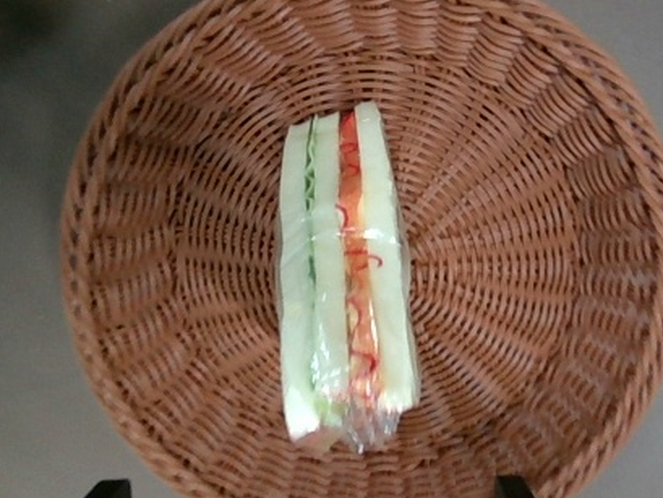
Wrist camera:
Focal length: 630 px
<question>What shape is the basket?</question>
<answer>Round</answer>
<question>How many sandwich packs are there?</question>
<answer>There is one sandwich pack.</answer>
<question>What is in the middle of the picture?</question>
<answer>A sandwich in clear plastic wrap</answer>
<question>Does the basket @ <560, 249> appear closer to the camera than the sandwich @ <346, 281> in this picture? Return JSON.</question>
<answer>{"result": false}</answer>
